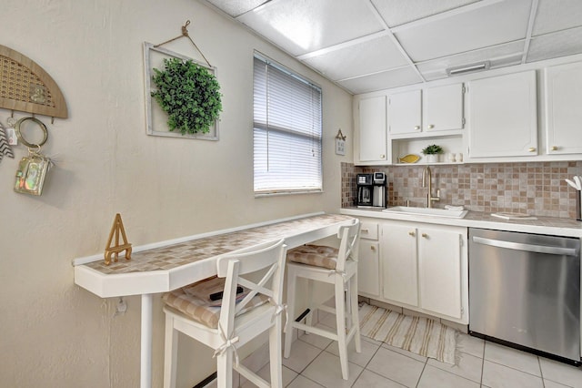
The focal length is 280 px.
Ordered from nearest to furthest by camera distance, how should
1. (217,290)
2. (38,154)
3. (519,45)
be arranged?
(38,154), (217,290), (519,45)

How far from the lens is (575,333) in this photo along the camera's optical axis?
6.37 ft

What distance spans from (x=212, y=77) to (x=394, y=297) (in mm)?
2460

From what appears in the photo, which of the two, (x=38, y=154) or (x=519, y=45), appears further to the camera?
(x=519, y=45)

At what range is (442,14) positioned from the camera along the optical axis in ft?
5.59

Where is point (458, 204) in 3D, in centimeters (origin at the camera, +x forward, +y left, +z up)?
(296, -175, -11)

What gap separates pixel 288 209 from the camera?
92.0 inches

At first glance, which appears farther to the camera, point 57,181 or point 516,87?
point 516,87

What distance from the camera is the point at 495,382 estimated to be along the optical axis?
1.83 metres

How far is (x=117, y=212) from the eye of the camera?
1293 mm

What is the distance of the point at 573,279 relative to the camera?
1.94 metres

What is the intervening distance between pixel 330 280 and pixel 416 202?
1790 mm

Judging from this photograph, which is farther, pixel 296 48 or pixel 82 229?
pixel 296 48

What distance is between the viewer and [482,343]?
7.40 ft

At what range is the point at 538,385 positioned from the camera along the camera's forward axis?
5.90 ft

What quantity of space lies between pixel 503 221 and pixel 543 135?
816 millimetres

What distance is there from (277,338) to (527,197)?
2.64 metres

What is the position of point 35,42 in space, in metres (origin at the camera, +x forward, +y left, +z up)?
(1.06, 0.95, 0.56)

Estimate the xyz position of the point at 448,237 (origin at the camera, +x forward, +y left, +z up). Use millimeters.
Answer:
(2412, -1341, -367)

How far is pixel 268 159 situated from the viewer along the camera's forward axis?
216 cm

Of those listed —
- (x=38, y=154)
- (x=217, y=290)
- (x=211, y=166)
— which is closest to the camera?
(x=38, y=154)

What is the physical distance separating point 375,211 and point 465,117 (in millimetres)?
1204

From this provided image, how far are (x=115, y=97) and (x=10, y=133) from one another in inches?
15.9
